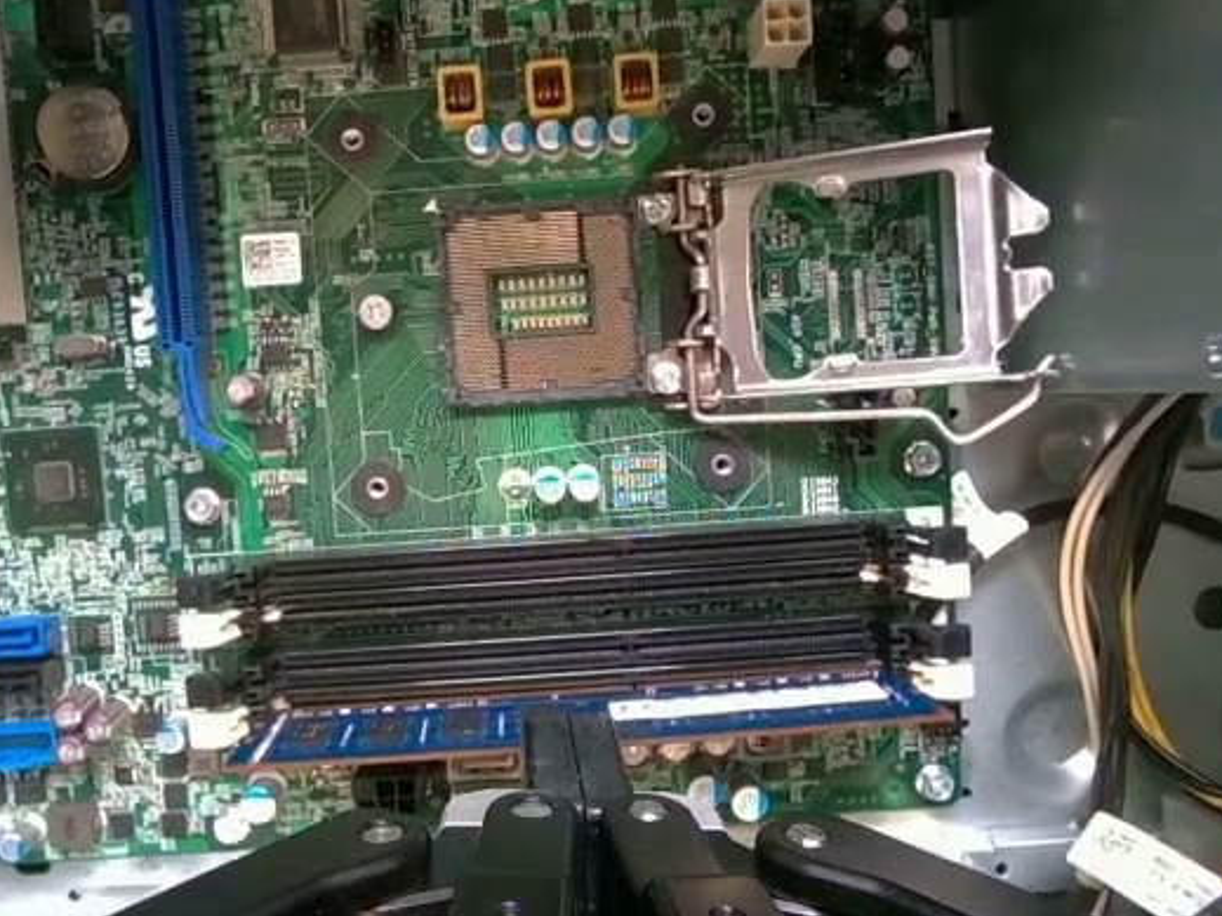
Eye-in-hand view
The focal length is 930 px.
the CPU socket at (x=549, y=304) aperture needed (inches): 1.6
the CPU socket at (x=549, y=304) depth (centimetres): 20.0
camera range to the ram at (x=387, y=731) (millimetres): 189
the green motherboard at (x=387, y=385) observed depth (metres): 0.203
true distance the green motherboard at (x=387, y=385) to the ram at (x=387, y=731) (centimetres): 7.3
